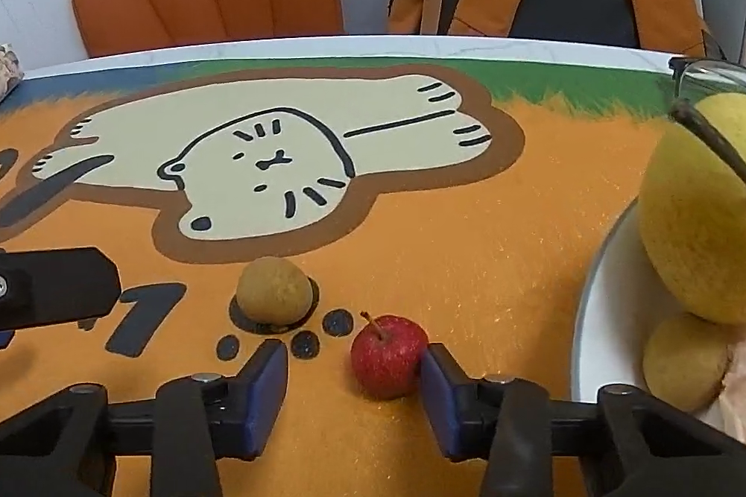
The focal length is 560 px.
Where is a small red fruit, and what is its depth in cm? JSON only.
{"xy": [387, 348], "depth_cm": 16.7}
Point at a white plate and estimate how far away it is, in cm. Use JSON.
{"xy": [598, 361], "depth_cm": 13.0}
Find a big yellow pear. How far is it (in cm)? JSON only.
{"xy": [735, 197], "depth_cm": 9.6}
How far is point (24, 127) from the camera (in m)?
0.431
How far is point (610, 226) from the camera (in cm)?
21.1
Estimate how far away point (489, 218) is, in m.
0.229
